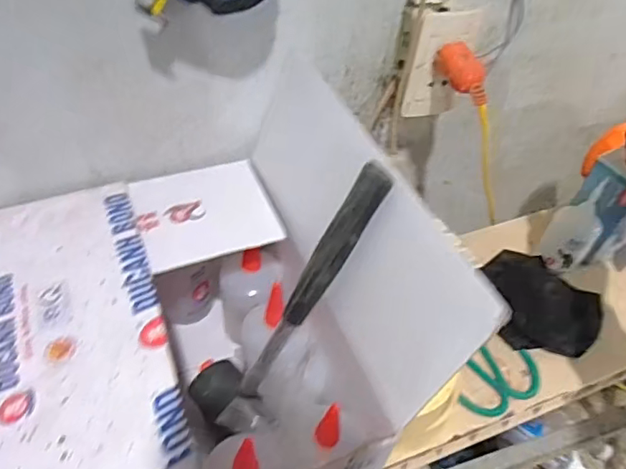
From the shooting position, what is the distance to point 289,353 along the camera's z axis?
44.1 centimetres

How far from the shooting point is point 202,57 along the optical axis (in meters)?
0.419

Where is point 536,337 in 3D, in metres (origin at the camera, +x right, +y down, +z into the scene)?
(0.219, 0.101, 0.541)

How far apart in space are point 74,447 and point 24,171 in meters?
0.243

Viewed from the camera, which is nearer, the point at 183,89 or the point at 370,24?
the point at 183,89

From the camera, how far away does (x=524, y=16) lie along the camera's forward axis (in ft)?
2.102

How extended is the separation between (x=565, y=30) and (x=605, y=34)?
0.072 m

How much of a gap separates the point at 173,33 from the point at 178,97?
55 millimetres

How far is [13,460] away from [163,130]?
26.7 centimetres

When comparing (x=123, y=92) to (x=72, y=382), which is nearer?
(x=72, y=382)

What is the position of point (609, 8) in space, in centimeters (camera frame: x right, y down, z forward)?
(36.5, -27.8, 68.5)

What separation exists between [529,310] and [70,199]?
0.435m

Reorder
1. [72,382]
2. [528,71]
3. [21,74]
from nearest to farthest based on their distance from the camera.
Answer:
[72,382], [21,74], [528,71]

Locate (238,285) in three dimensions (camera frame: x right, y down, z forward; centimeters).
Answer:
(-6.6, 4.5, 48.2)

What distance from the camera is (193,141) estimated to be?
0.472 m

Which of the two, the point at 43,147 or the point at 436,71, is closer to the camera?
the point at 43,147

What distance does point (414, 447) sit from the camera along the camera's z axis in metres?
0.490

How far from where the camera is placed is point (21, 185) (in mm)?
443

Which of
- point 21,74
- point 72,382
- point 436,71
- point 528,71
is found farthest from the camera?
point 528,71

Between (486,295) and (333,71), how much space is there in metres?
0.389

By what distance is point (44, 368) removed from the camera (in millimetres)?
332

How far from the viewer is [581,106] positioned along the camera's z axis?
808 millimetres

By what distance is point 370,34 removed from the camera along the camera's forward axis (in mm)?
596
